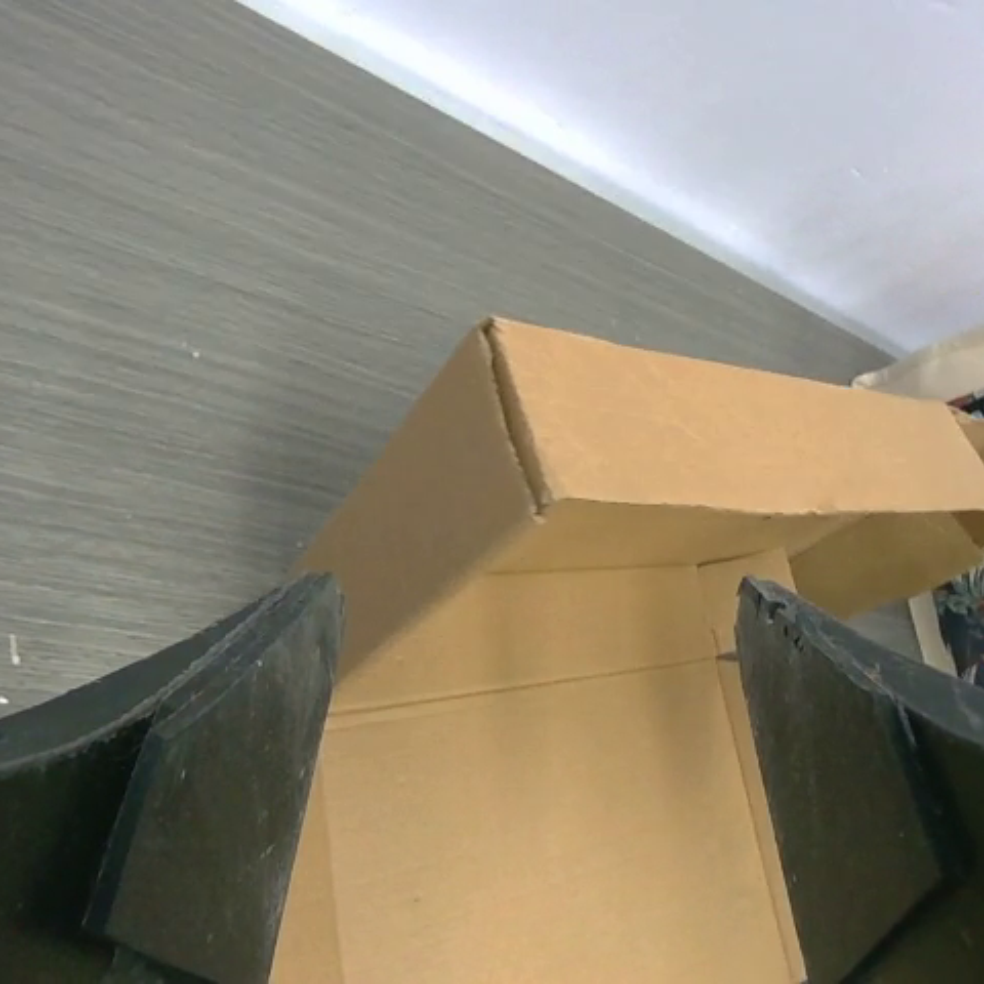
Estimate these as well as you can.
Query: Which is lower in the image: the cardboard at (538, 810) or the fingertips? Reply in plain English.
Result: The cardboard at (538, 810) is lower in the image.
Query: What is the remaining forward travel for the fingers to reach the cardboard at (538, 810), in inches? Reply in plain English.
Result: 1.9 inches.
